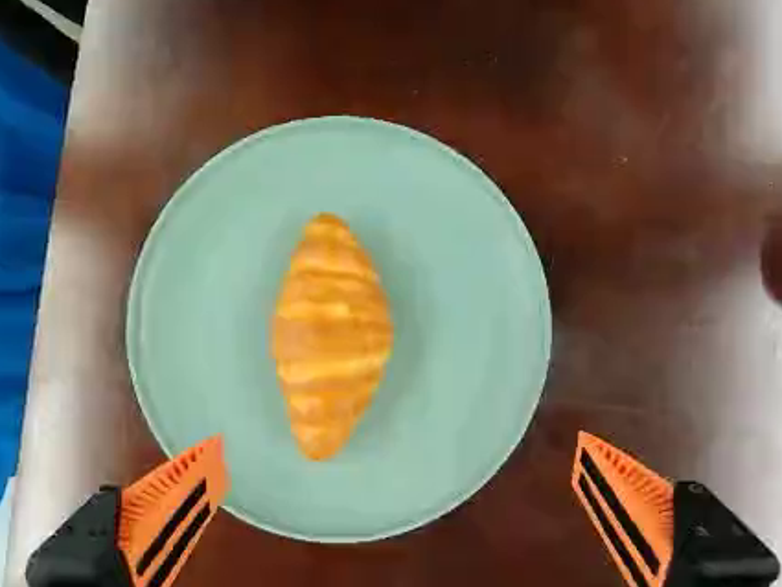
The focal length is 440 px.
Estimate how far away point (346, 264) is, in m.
0.247
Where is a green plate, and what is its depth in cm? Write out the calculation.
Position in the image: (449, 247)
Opposite edges: (186, 182), (494, 472)
Size in the image = sqrt((494 - 186)^2 + (472 - 182)^2) = 423 px
True size ≈ 25.8 cm
Depth = focal length * true size / size in the image = 440 * 25.8 / 423 = 26.8 cm
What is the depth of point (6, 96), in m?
0.695
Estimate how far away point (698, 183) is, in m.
0.274
